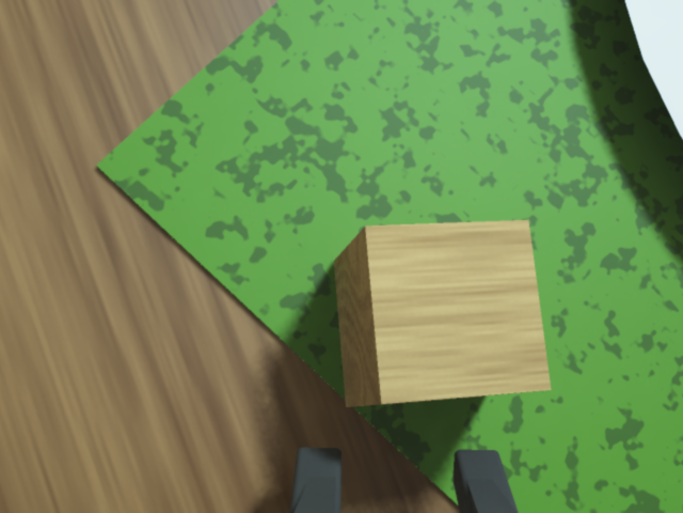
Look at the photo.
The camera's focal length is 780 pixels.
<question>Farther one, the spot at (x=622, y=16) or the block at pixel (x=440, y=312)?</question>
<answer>The spot at (x=622, y=16) is more distant.</answer>
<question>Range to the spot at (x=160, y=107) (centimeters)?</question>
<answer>Approximately 17.6 cm.</answer>
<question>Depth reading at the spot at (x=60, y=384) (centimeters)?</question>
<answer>The depth is 16.2 cm.</answer>
